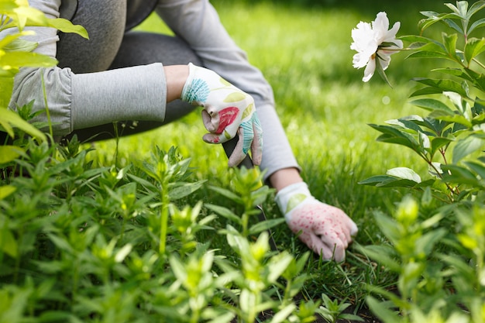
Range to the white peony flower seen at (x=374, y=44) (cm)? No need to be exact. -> 130 centimetres
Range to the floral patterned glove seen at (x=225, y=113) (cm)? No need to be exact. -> 139 centimetres
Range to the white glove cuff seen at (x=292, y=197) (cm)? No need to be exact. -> 162 centimetres
